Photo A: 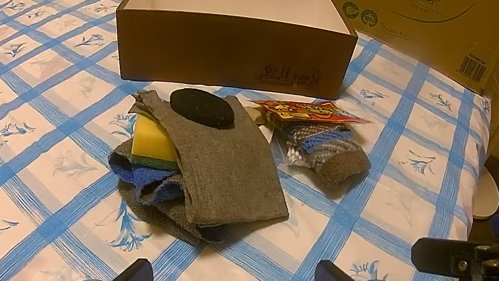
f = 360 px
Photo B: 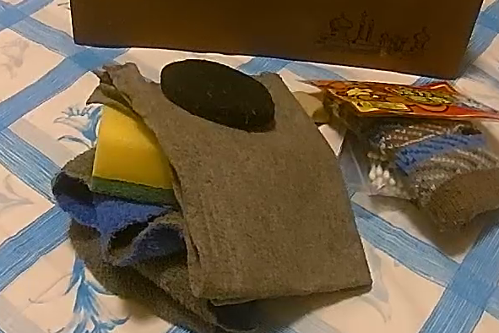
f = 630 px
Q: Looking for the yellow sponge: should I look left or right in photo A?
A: Left
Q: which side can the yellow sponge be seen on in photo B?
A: Left
